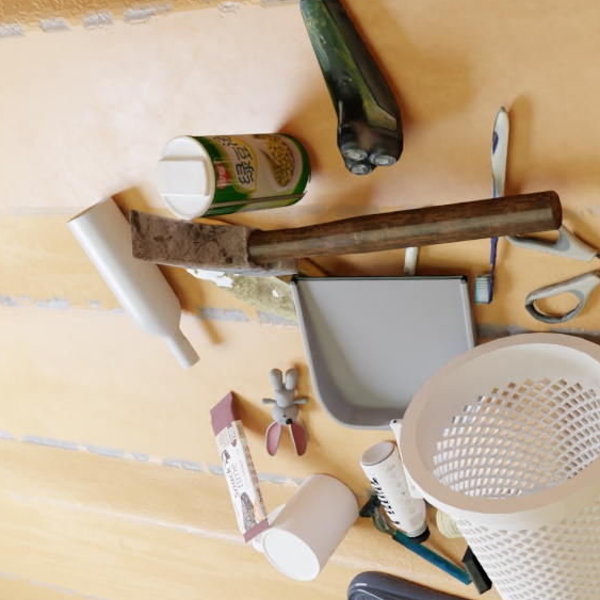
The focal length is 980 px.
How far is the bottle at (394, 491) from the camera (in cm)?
102.4
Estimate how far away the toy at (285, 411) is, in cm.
104.3
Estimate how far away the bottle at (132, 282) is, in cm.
102.5
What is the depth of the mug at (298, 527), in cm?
108.8
